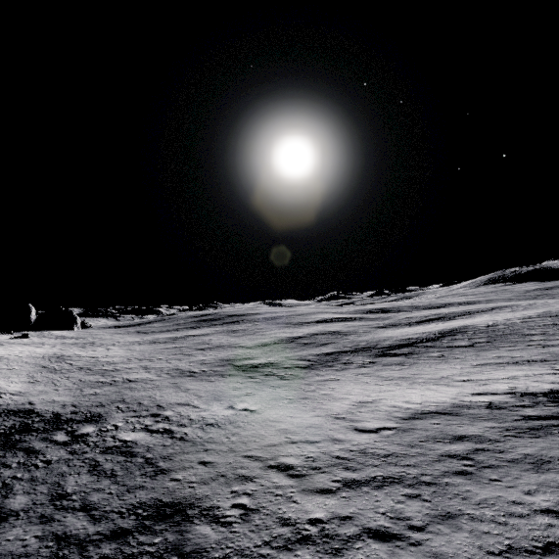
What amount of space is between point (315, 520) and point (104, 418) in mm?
16248

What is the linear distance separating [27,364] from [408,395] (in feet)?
130

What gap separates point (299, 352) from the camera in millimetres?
37007

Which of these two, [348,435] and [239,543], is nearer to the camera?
[239,543]

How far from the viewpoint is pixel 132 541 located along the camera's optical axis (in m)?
9.24

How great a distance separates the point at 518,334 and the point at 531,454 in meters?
22.8

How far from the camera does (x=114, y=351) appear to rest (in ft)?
154

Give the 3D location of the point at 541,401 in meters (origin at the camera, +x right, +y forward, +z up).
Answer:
(13.23, 15.83, -6.24)

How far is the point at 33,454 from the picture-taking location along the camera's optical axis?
15559 mm

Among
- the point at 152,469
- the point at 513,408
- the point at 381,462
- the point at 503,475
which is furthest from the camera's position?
the point at 513,408

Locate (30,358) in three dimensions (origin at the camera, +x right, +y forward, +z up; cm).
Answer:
(-3111, 3882, -1009)

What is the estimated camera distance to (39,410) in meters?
21.6

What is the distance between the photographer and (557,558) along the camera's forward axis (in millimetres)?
7004

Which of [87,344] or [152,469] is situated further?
[87,344]

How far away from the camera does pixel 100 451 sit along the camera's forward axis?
1533 centimetres

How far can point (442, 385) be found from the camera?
805 inches

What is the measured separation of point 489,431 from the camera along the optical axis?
1335 cm

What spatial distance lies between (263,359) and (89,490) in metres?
23.0

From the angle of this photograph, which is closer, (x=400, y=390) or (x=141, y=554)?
(x=141, y=554)

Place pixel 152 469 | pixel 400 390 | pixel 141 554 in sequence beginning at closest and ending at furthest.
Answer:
pixel 141 554 < pixel 152 469 < pixel 400 390

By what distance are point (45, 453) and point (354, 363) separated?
23351 millimetres

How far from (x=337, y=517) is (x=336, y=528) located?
436mm

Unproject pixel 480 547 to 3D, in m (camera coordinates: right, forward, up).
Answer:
(4.85, 7.53, -6.52)
